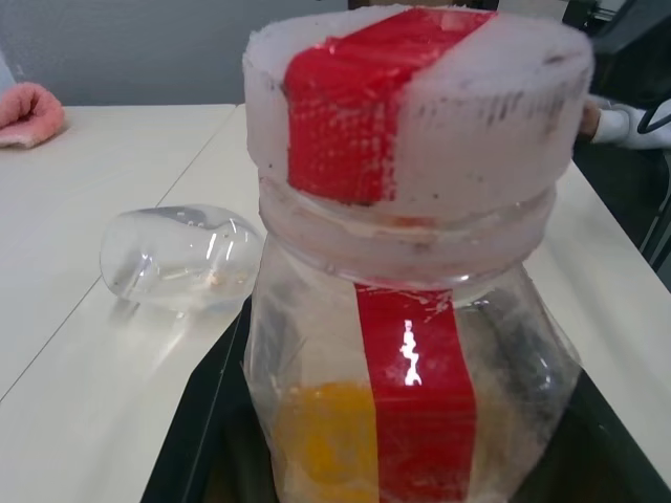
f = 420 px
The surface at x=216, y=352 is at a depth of 2.7 inches.
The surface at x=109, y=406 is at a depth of 8.7 inches.
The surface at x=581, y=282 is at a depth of 11.1 inches.
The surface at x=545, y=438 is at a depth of 2.4 inches.
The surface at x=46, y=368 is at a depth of 9.5 inches.
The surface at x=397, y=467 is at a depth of 2.3 inches.
